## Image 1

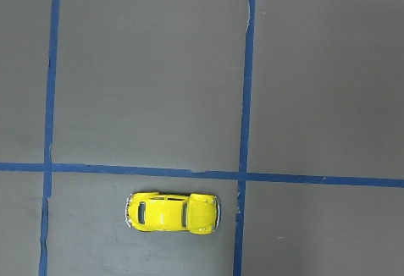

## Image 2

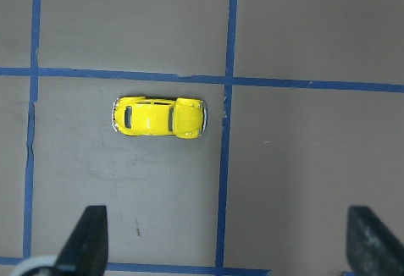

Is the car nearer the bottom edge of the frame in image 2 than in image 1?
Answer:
No
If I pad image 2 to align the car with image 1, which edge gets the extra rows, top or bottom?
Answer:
Top
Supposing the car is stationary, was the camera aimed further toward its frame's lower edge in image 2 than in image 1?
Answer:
Yes
